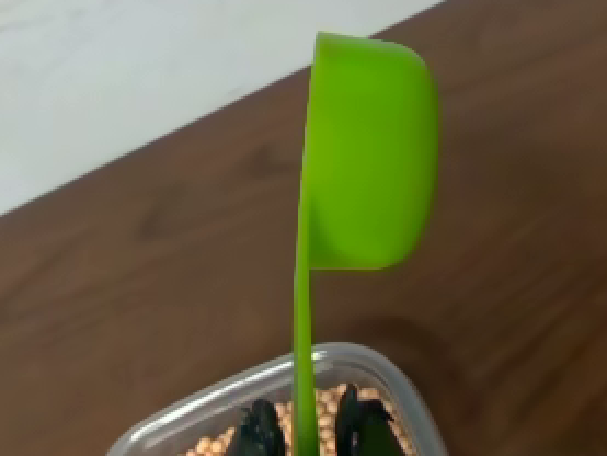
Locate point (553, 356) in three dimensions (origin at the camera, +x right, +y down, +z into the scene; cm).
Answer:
(13.2, 6.8, 37.9)

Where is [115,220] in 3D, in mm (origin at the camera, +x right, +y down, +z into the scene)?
(-147, -6, 551)

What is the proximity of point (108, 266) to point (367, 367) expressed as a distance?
10.25 inches

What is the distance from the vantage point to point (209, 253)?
1.646ft

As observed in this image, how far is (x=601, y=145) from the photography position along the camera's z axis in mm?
453

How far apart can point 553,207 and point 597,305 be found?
0.073 m

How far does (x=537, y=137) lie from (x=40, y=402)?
0.373 m

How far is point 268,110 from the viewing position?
57.4 centimetres

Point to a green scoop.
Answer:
(367, 147)

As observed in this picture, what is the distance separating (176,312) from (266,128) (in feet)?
0.559

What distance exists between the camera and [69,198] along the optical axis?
58.5 cm

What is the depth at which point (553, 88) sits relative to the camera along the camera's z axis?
0.495m

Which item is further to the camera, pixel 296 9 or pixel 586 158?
pixel 296 9

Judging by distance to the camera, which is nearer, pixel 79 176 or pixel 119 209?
pixel 119 209

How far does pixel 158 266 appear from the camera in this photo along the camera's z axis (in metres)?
0.507

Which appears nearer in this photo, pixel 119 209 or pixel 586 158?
pixel 586 158

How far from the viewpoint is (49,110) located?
549 millimetres

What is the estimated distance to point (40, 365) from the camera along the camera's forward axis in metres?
0.485
